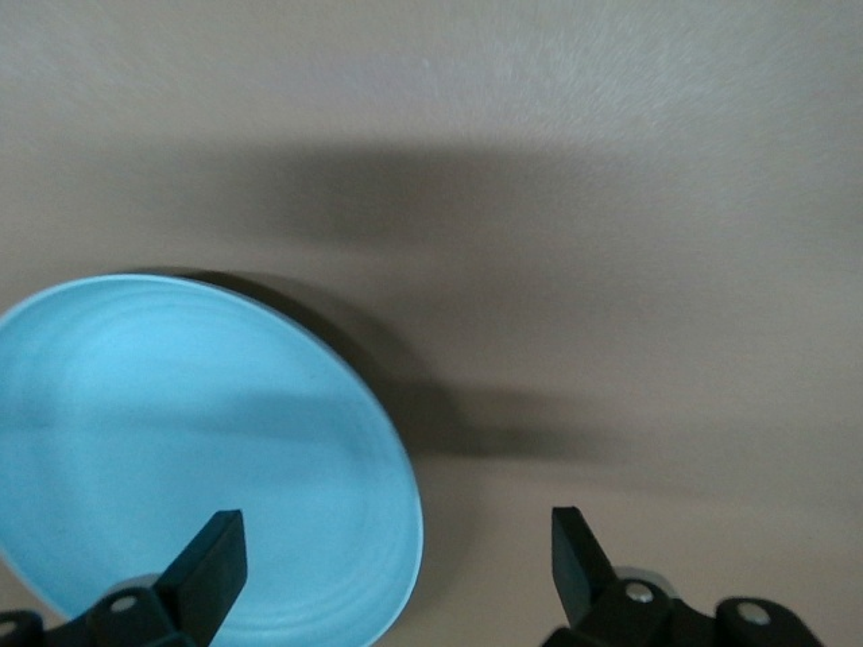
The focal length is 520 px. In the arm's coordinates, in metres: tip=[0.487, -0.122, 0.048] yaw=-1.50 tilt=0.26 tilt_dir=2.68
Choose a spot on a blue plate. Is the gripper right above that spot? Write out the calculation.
Blue plate: at (166, 401)
Spot straight below the gripper: (424, 426)
Offset right in the image ≈ -0.111 m
Offset up in the image ≈ 0.008 m
Image right, in the arm's axes = (cos(yaw), sin(yaw)) = (cos(-1.50), sin(-1.50)) = (0.071, -0.997)
Image up, in the arm's axes = (-sin(yaw), cos(yaw)) = (0.997, 0.071)
Move = offset right · image right + offset up · image up = -0.111 · (0.071, -0.997) + 0.008 · (0.997, 0.071) = (0.000, 0.111) m
Goal = tip + move = (0.487, -0.122) + (0.000, 0.111) = (0.487, -0.011) m
Distance to move = √(0.000² + 0.111²) = 0.111 m
Lined up (within 0.02 m)? 0.111 ≥ 0.02, so no
